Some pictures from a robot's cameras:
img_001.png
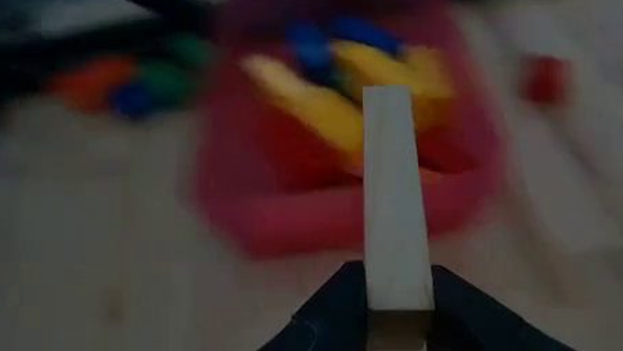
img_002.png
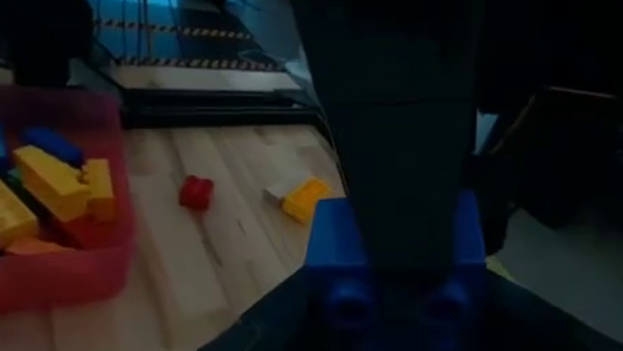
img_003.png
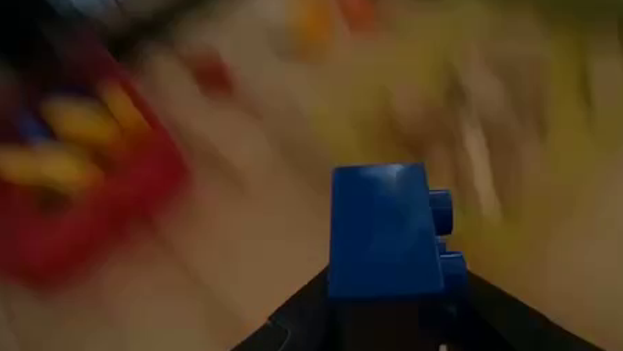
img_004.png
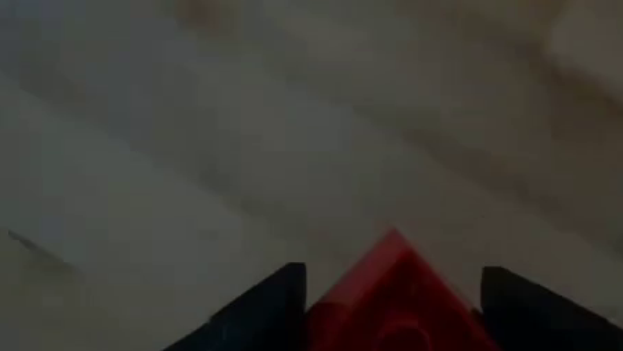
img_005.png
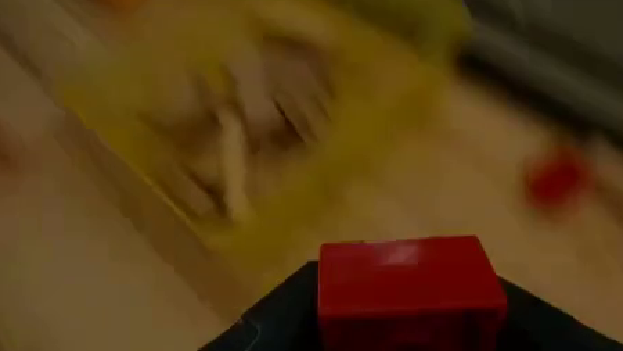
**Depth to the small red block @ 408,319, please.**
approx. 0.075 metres

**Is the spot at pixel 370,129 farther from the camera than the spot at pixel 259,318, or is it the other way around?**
the spot at pixel 370,129

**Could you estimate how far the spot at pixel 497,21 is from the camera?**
approx. 0.421 metres

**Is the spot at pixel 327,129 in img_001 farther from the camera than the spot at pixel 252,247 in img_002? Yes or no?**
no

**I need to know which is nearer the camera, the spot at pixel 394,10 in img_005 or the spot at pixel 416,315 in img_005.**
the spot at pixel 416,315 in img_005

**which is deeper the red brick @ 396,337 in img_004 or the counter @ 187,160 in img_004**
the counter

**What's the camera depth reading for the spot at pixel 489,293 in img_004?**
approx. 0.094 metres

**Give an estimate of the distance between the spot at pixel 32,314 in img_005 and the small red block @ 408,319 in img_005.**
approx. 0.328 metres

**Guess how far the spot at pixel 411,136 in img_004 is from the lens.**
approx. 0.143 metres

